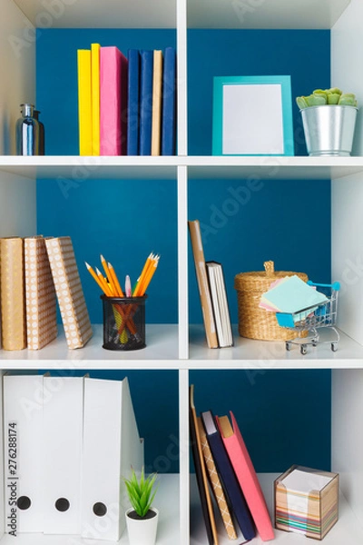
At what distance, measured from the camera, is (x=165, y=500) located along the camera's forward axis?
1599mm

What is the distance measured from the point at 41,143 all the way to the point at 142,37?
508 mm

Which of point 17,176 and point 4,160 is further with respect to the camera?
point 17,176

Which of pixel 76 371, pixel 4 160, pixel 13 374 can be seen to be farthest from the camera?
pixel 76 371

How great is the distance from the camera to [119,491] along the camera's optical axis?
1419 millimetres

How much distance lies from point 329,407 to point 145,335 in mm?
634

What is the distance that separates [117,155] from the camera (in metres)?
1.37

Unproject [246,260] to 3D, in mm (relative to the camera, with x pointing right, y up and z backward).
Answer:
(182, 34, -1870)

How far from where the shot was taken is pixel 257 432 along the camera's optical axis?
192 centimetres

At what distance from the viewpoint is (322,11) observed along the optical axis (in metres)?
1.64

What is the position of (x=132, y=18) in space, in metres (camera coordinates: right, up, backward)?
(-0.13, 0.64, -1.69)

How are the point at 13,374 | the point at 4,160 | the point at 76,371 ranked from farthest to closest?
1. the point at 76,371
2. the point at 13,374
3. the point at 4,160

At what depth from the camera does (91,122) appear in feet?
4.58

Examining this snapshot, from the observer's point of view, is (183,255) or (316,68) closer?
(183,255)

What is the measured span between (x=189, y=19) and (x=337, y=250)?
69cm

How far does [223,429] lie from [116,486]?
0.87 ft

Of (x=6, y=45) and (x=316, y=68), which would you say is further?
(x=316, y=68)

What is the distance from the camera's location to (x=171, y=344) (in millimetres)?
1516

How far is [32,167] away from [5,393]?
49 centimetres

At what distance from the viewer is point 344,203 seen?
1640 mm

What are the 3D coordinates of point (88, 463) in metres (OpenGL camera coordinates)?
(-0.20, -0.41, -1.42)

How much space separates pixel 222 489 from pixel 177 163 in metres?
0.70

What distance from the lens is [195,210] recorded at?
1.86 m
